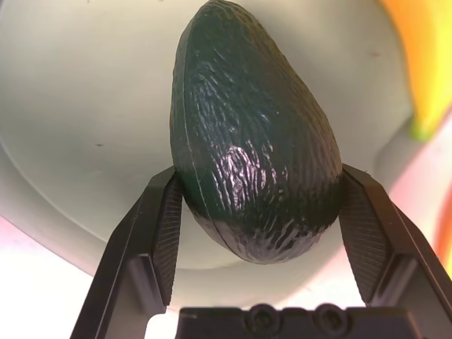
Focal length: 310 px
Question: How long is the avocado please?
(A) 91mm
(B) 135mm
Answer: A

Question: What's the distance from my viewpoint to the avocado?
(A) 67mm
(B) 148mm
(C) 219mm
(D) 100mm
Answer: D

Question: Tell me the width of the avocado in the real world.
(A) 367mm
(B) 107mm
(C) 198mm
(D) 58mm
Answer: D

